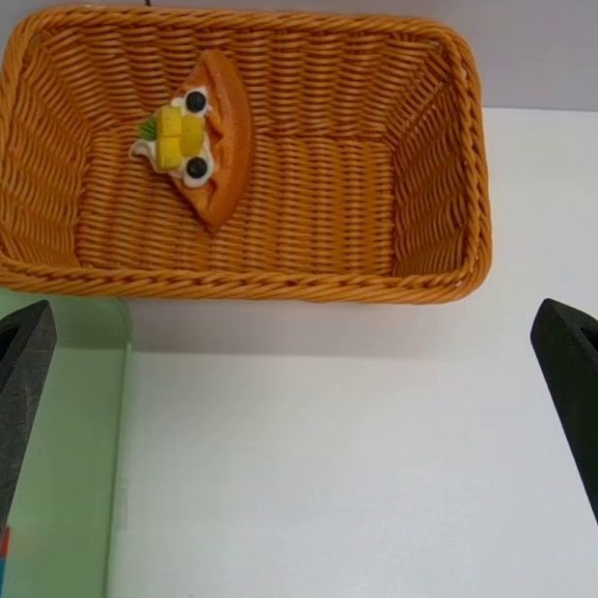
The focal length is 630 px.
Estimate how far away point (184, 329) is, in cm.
42.9
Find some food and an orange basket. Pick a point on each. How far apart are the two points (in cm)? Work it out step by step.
Food: pixel (196, 137), depth ≈ 38.0 cm
Orange basket: pixel (359, 226), depth ≈ 44.2 cm
Difference across the image ≈ 11.9 cm
Depth difference = 44.2 - 38.0 = 6.2 cm
Distance = √(difference across the image² + depth difference²) = √(11.9² + 6.2²) = 13.4 cm
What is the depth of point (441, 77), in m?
0.403
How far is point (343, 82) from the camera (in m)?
0.429
